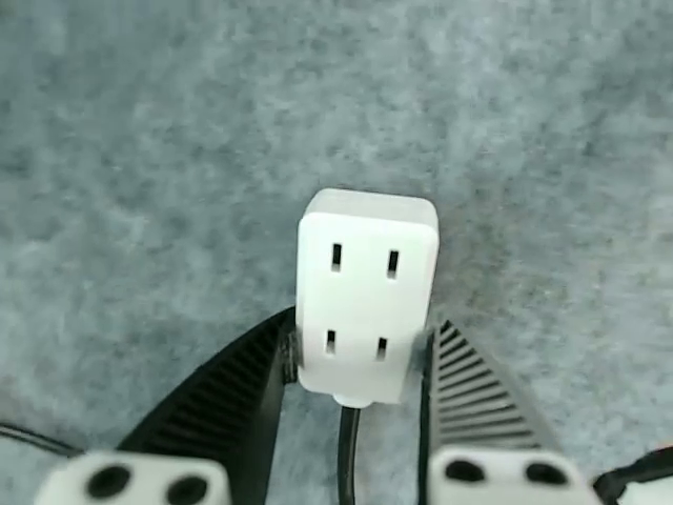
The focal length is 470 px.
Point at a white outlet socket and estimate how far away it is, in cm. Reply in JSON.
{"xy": [367, 274], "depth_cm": 10.5}
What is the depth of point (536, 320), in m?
0.128
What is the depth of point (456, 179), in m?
0.112
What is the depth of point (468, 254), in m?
0.120
